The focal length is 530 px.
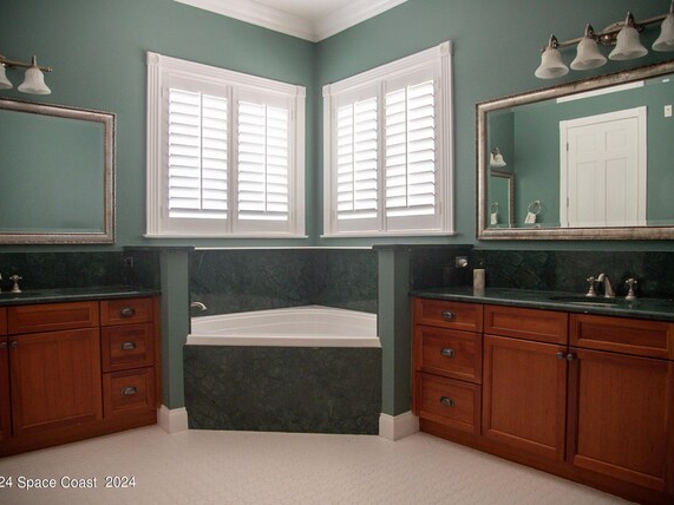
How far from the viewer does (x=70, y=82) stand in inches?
136

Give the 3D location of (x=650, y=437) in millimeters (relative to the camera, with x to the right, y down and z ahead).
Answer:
(1297, 763, 2151)

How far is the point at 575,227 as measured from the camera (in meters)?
2.94

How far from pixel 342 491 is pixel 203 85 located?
3032 mm

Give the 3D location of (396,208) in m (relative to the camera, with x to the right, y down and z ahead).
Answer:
(0.45, -0.33, 3.96)

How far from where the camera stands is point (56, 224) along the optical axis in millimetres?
3416

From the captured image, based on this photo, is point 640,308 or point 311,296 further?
point 311,296

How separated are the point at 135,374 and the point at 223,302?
1049 mm

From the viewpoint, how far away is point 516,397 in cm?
263

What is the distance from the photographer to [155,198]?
12.4 ft

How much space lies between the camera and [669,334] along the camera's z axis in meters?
2.09

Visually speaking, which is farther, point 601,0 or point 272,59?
point 272,59

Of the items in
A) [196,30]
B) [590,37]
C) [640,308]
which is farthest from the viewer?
[196,30]

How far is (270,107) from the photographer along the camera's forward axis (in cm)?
440

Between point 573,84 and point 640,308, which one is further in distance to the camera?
point 573,84

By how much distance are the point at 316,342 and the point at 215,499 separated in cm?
104

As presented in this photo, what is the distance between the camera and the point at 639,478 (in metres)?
2.19

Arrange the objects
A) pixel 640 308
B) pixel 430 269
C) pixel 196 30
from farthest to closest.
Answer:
pixel 196 30 → pixel 430 269 → pixel 640 308

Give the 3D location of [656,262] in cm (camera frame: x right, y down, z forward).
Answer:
(161, 5, 262)

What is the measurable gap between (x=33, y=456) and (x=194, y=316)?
1426 mm

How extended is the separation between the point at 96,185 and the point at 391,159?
2083 millimetres

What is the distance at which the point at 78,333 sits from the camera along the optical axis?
3.00 meters

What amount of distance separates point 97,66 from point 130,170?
71cm
